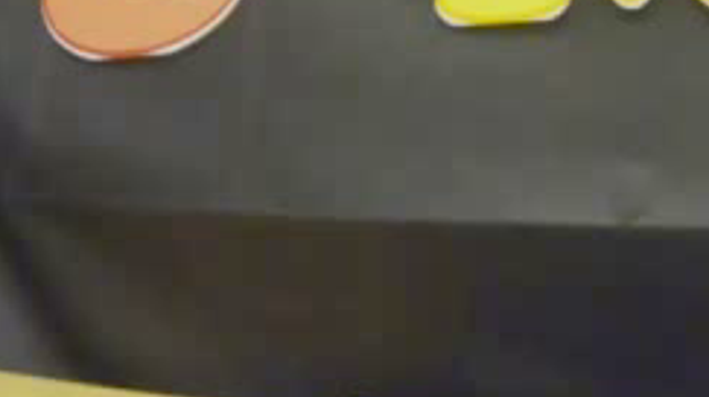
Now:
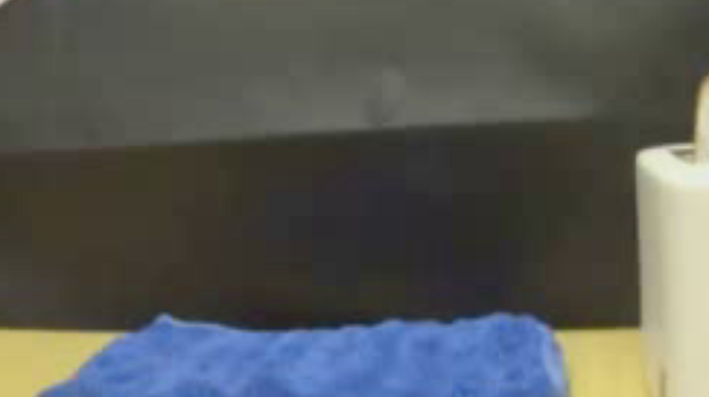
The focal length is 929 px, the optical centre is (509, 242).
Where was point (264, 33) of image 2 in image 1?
[493, 108]
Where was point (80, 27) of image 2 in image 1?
[277, 80]
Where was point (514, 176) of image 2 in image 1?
out of view
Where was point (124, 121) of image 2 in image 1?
[329, 187]
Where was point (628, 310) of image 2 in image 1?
out of view
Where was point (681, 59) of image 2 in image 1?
out of view
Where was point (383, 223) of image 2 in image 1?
[619, 320]
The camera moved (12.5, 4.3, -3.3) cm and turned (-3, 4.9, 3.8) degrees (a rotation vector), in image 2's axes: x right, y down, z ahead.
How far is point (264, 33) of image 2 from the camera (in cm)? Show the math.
Match in image 1: (493, 108)
Lens distortion: too large to triangulate
Depth ≈ 73.0 cm
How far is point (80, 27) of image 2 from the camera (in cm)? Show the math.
Match in image 1: (277, 80)
Lens distortion: too large to triangulate
Depth ≈ 77.4 cm
